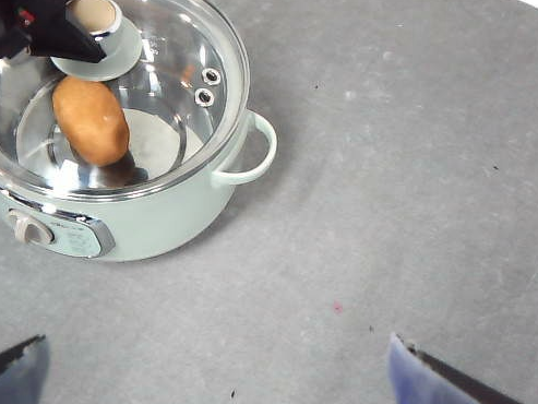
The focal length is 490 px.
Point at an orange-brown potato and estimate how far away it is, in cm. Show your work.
Pixel: (90, 119)
Edge pixels: (63, 133), (119, 105)
Span in the image = sqrt((119 - 63)^2 + (133 - 105)^2) = 63 px
True span: about 5.5 cm
Depth = focal length * true span / span in the image = 490 * 5.5 / 63 = 42.8 cm
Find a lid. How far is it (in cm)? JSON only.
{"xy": [188, 48], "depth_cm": 45.0}
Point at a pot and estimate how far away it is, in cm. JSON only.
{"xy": [155, 217], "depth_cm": 40.2}
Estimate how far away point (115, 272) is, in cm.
48.5
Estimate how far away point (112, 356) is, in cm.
45.3
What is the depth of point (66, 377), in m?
0.44
